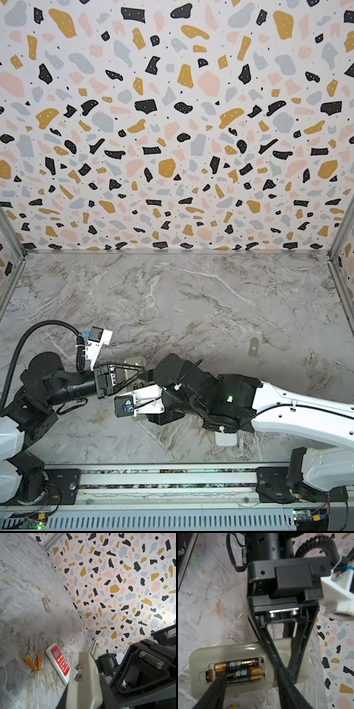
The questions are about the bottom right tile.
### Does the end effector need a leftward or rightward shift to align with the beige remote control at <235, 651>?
left

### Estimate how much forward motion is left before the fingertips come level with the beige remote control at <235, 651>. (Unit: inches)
0.7 in

